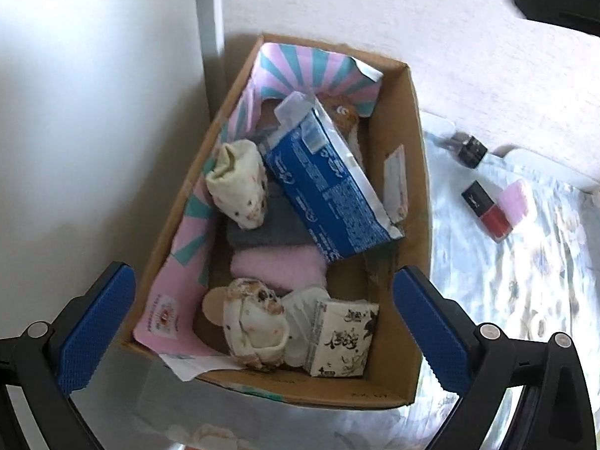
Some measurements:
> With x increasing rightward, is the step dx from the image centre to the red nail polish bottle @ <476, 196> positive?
yes
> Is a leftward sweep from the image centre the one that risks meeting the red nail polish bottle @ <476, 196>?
no
